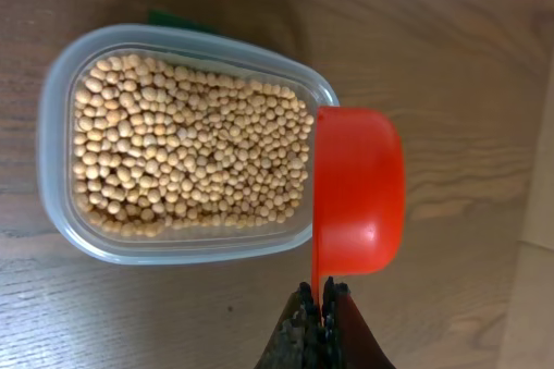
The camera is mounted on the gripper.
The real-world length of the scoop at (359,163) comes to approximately 0.05 m.
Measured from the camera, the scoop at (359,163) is 0.10 m away.
